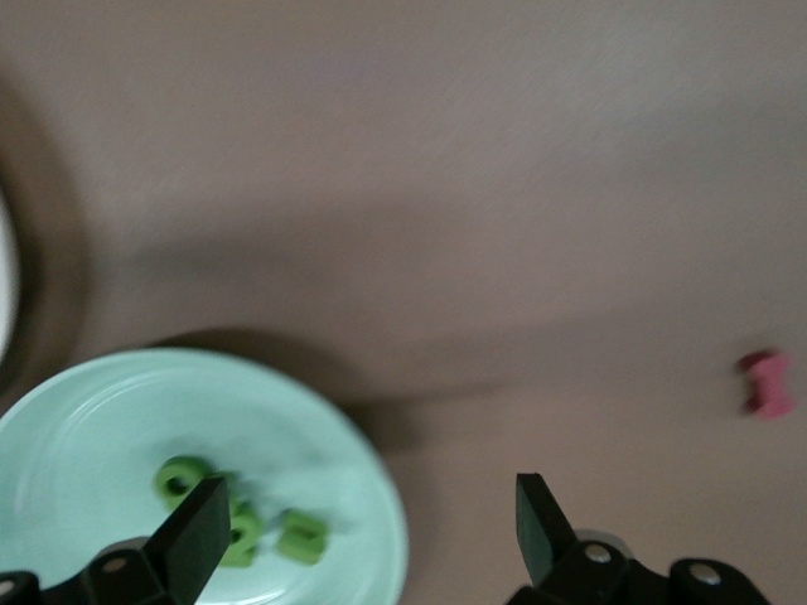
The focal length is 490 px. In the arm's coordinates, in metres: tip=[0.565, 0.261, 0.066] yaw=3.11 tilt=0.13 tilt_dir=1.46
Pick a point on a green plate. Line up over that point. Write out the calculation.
Green plate: pixel (88, 437)
Spot straight below the gripper: (383, 393)
Error right in the picture: about -0.138 m
Error up in the picture: about -0.016 m
Picture right, in the arm's axes = (cos(yaw), sin(yaw)) = (cos(3.11), sin(3.11)) = (-1.000, 0.032)
Picture up, in the arm's axes = (-sin(yaw), cos(yaw)) = (-0.032, -1.000)
Move = error right * picture right + error up * picture up = -0.138 * (-1.000, 0.032) + (-0.016) * (-0.032, -1.000) = (0.139, 0.012) m
Goal = tip + move = (0.565, 0.261) + (0.139, 0.012) = (0.704, 0.273) m
Distance to move = sqrt(0.139^2 + 0.012^2) = 0.140 m
Lined up before moving (within 0.02 m)? 0.140 >= 0.02, so no
